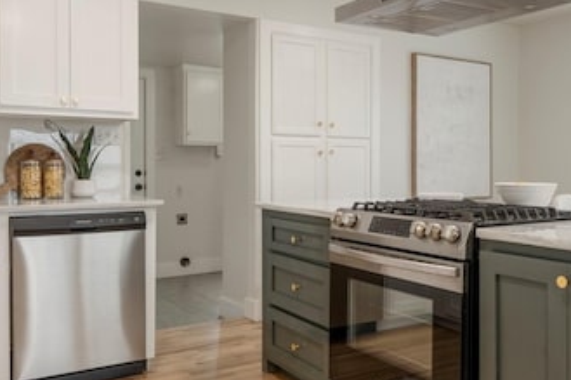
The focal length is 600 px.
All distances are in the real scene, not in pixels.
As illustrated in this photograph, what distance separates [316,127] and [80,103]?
66.6 inches

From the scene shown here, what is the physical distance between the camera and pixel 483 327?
1.86 meters

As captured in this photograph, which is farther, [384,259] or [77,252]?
[77,252]

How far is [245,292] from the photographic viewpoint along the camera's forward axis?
4410mm

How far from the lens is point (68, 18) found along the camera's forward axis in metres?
3.32

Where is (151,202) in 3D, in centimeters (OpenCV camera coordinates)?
(-71, 6, 332)

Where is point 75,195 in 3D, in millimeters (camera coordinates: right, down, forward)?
(-1182, 26, 3538)

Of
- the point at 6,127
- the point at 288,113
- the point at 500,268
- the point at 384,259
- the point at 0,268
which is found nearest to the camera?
the point at 500,268

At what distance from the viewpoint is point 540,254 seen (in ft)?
5.53

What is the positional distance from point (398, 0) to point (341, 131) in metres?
2.16

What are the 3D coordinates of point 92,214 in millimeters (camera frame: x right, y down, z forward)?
(-962, 120, 3135)

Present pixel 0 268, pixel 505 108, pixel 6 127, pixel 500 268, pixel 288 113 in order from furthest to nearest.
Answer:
pixel 505 108 > pixel 288 113 > pixel 6 127 > pixel 0 268 > pixel 500 268

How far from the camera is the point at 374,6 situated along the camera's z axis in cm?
250

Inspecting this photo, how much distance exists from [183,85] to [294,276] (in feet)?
13.0

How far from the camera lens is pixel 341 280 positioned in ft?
8.29

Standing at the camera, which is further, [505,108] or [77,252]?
[505,108]

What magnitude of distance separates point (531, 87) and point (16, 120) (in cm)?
437

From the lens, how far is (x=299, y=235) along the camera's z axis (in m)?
2.92

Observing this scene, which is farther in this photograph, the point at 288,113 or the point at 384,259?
the point at 288,113

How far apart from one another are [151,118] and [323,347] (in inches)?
169

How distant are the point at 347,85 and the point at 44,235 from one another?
8.00 feet

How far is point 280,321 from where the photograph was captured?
313 centimetres

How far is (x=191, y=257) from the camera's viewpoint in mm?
6722
